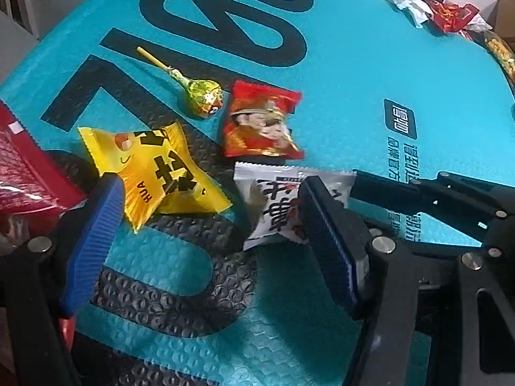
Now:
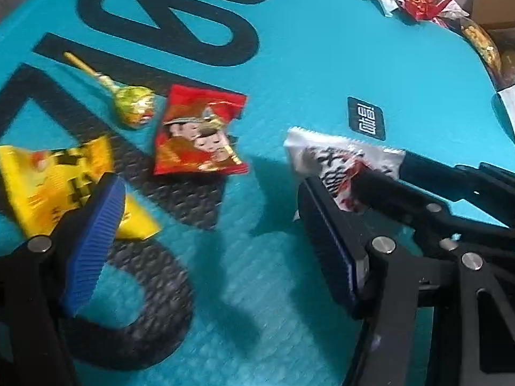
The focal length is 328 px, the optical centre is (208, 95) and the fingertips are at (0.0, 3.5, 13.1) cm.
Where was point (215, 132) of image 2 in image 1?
[277, 122]
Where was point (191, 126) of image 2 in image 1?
[256, 116]
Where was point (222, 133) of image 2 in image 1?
[283, 123]
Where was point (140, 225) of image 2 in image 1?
[215, 200]
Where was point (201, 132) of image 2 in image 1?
[266, 122]
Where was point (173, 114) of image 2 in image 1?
[238, 106]
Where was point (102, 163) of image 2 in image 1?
[176, 146]
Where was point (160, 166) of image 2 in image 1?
[230, 150]
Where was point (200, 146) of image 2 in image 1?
[264, 134]
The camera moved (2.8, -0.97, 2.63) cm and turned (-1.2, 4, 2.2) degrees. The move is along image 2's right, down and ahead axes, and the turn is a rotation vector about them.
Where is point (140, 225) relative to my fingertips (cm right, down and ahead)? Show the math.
In image 1: (215, 200)
Lens distortion: too large to triangulate
Estimated depth ≈ 15.5 cm
Right of the camera ≈ -3.4 cm
Down from the camera ≈ 6.6 cm
From the fingertips = (right, down, depth) - fingertips = (-3.4, 6.6, 15.5) - (0.0, 3.5, 13.1) = (-3.4, 3.1, 2.4) cm
Between the fingers? no
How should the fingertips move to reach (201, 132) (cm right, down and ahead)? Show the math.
In image 1: (266, 122)
Lens distortion: small
Without the rotation = (266, 122) rotated by (1.2, -4, -2.2) degrees = (243, 113)
Shift in x = 243 - 201 = 42 px
Pixels from centre = 243 - 208 = 35 px
Depth = (focal length * move right - pixels from centre * move ahead) / shift = (328 * 2.8 - 35 * 2.63) / 42 = (918.4 - 92.05) / 42 = 826.35 / 42 = 19.7 cm
Right of the camera = (x - centre x) * depth / focal length = (201 - 208) * 19.7 / 328 = -0.4 cm
Down from the camera = (y - centre y) * depth / focal length = (132 - 95) * 19.7 / 328 = 2.2 cm
From the fingertips = (right, down, depth) - fingertips = (-0.4, 2.2, 19.7) - (0.0, 3.5, 13.1) = (-0.4, -1.3, 6.6) cm
Between the fingers? no
